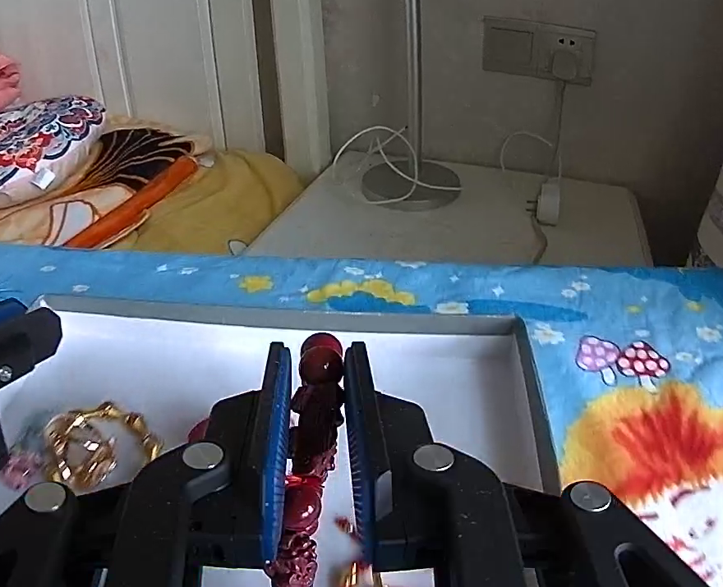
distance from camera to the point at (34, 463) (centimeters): 20.2
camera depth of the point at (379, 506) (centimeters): 7.0
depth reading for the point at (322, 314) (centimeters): 26.7
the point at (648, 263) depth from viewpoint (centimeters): 58.3
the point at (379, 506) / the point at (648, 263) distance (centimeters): 63.7
